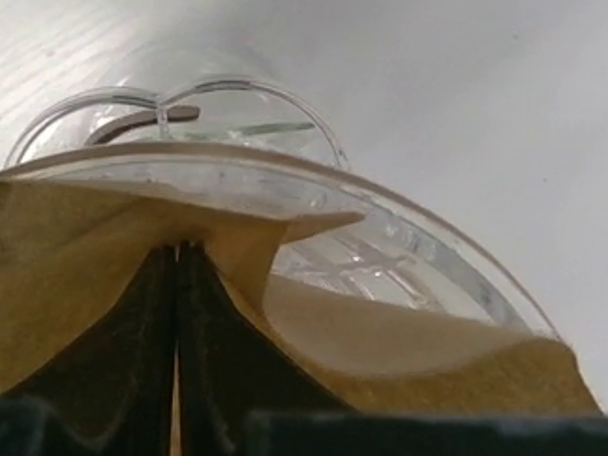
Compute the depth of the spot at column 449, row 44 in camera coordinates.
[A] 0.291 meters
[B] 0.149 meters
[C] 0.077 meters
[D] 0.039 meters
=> [A]
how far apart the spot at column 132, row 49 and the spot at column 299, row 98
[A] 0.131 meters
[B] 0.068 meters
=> [B]
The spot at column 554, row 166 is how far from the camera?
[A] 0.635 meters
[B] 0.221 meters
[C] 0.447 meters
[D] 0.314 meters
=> [D]
